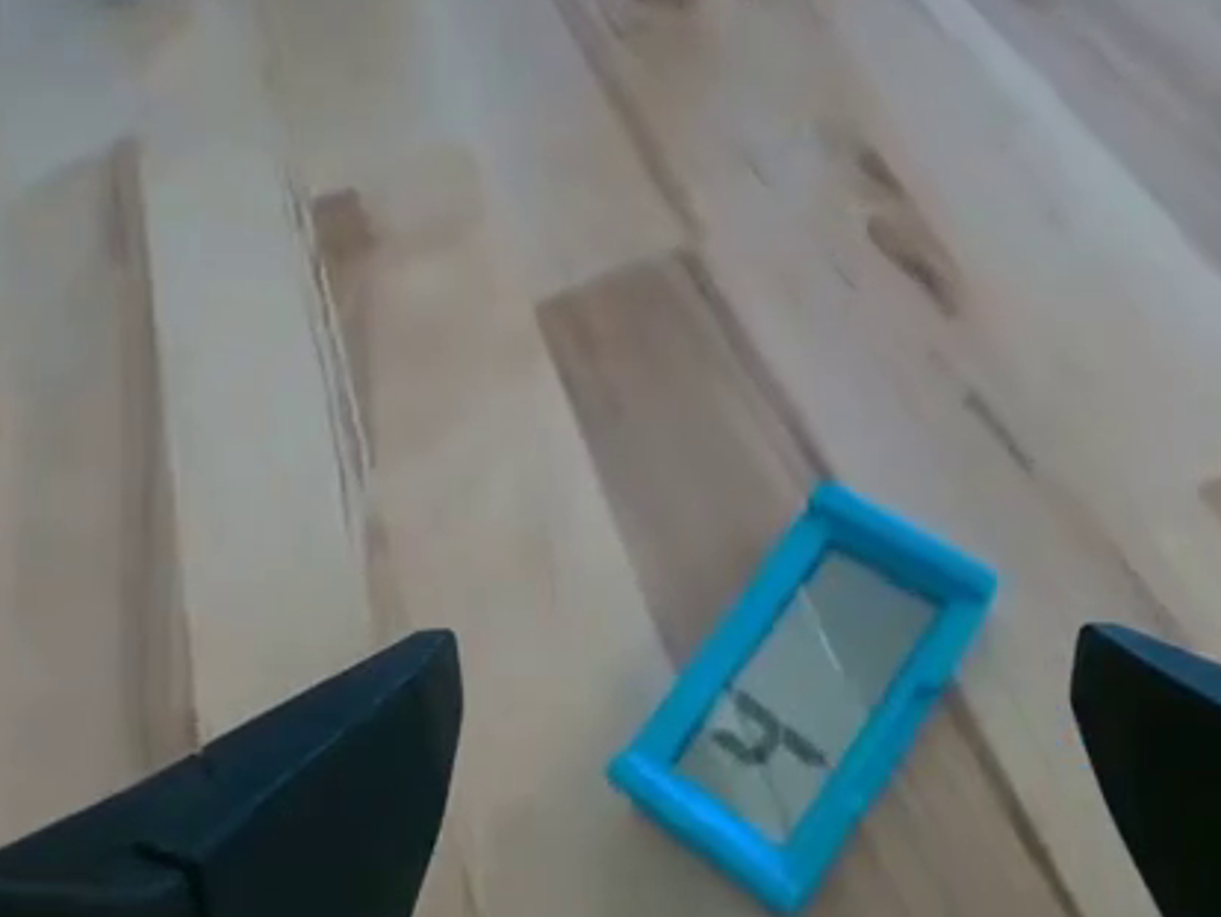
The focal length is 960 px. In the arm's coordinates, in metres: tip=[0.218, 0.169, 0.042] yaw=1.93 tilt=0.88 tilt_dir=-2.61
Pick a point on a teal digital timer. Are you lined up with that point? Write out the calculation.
Teal digital timer: at (780, 732)
Spot straight below the gripper: (829, 760)
Error right in the image ≈ -0.009 m
Error up in the image ≈ 0.007 m
Image right, in the arm's axes = (cos(yaw), sin(yaw)) = (cos(1.93), sin(1.93)) = (-0.352, 0.936)
Image up, in the arm's axes = (-sin(yaw), cos(yaw)) = (-0.936, -0.352)
Move = error right × image right + error up × image up = -0.009 × (-0.352, 0.936) + 0.007 × (-0.936, -0.352) = (-0.003, -0.011) m
New position = tip + move = (0.218, 0.169) + (-0.003, -0.011) = (0.215, 0.158) m
Distance to move = √((-0.003)² + (-0.011)²) = 0.011 m
Lined up (within 0.02 m)? 0.011 < 0.02, so yes
